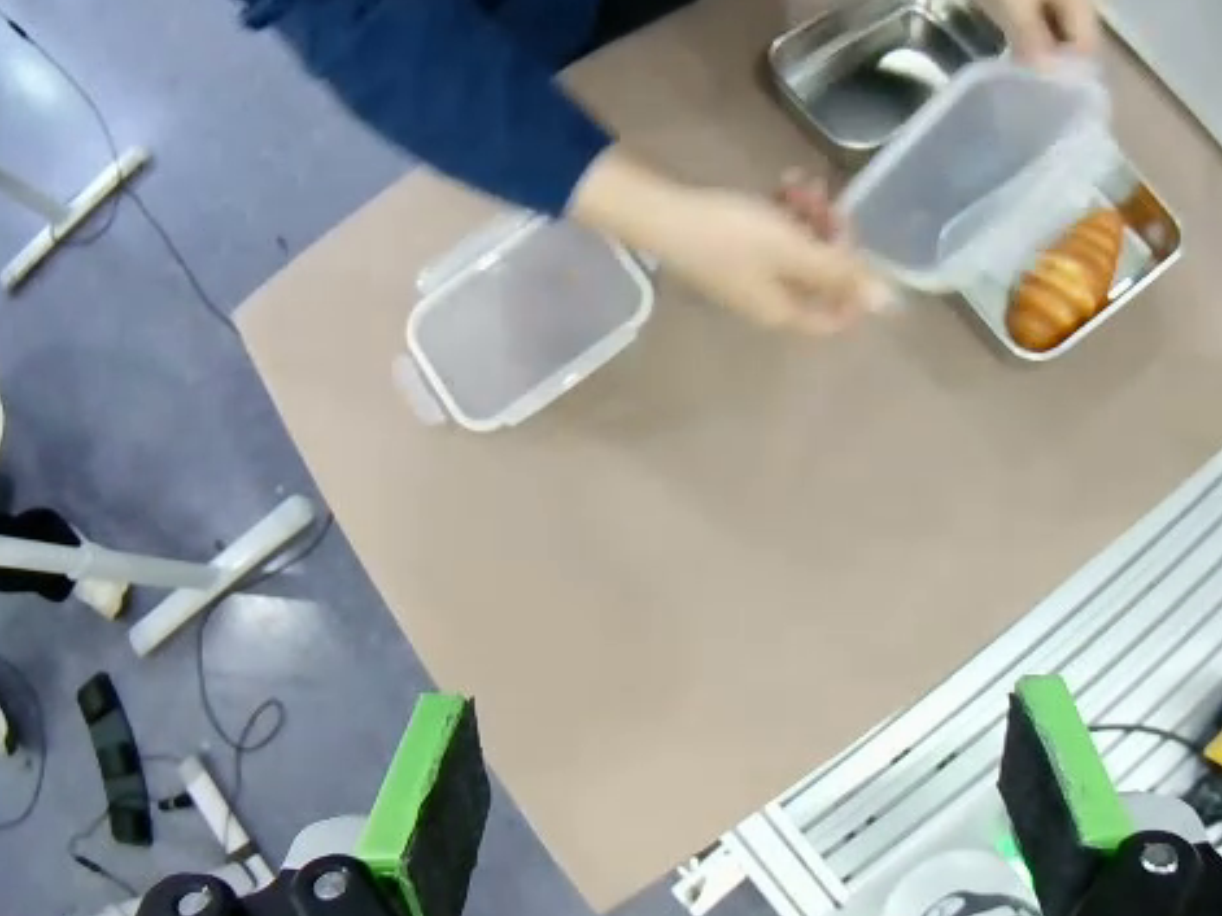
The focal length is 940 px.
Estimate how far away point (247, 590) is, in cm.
163.8
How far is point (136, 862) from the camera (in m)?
1.53
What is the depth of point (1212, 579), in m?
0.81
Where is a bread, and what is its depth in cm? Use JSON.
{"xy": [1059, 294], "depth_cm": 67.4}
